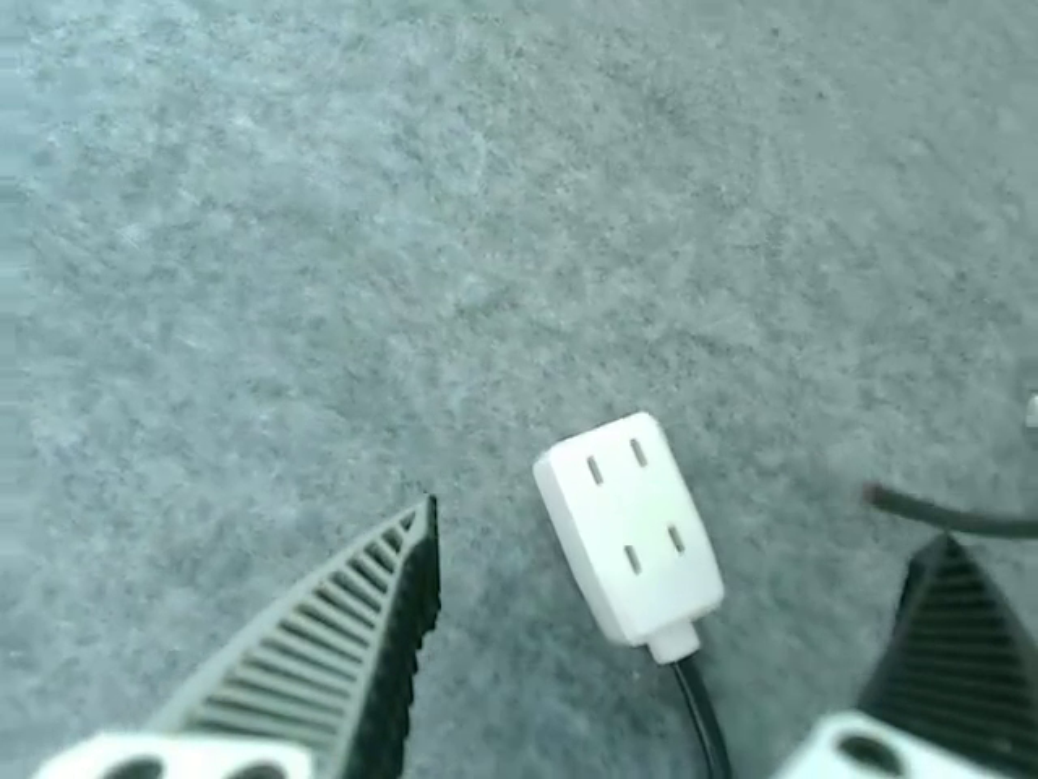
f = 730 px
I'd like to know the width of the white multi-outlet block at (618, 499). Give it in centimeters.
2.7 centimetres
Depth to the white multi-outlet block at (618, 499), please. Give it in centimeters.
14.1 centimetres
